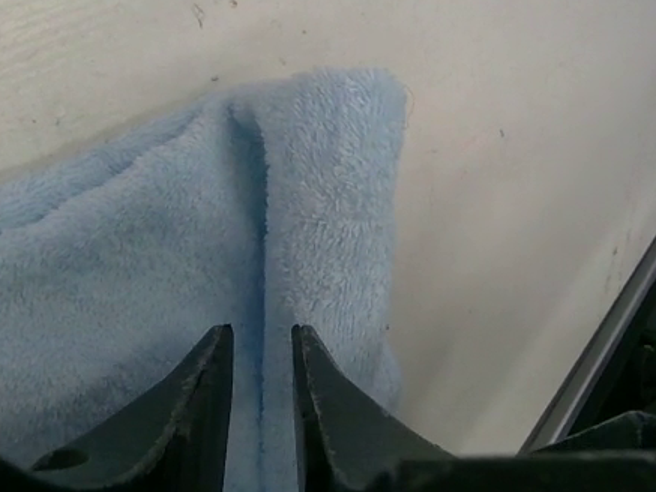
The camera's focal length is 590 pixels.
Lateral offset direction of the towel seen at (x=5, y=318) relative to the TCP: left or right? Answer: left
